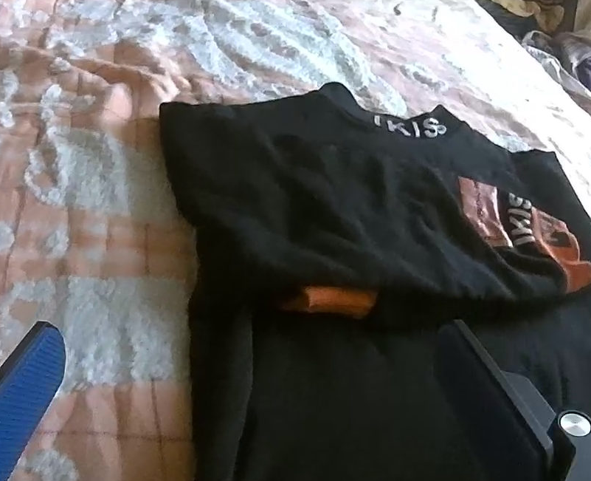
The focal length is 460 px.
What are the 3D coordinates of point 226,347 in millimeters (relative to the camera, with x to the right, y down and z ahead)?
(-31, 50, 205)

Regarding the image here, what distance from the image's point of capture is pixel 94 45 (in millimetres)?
375

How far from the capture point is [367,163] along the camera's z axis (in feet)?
1.096

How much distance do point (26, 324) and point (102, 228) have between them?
0.250ft

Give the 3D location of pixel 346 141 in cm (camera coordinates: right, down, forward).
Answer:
(4.2, -7.8, 35.8)

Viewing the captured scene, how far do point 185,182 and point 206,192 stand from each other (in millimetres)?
16

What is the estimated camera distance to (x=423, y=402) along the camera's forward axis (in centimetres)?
22.2

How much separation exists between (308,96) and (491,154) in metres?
0.206

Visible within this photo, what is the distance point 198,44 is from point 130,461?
0.385 metres

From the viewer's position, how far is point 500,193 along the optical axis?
0.370 meters

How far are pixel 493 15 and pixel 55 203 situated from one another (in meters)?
1.825

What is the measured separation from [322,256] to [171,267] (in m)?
0.084

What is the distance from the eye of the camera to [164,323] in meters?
0.222

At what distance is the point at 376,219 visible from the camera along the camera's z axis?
0.294 meters

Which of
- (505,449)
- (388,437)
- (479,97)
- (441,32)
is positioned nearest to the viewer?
(505,449)

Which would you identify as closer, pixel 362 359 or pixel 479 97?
pixel 362 359

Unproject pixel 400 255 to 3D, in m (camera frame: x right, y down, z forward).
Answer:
(0.064, 0.009, 0.273)

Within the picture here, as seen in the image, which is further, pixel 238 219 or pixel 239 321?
pixel 238 219

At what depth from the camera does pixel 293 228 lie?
265 mm

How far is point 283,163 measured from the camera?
0.303 meters

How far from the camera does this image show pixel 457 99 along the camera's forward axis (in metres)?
0.521

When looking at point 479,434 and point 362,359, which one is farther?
point 362,359

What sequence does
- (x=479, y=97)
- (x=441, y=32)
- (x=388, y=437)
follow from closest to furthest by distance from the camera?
(x=388, y=437)
(x=479, y=97)
(x=441, y=32)
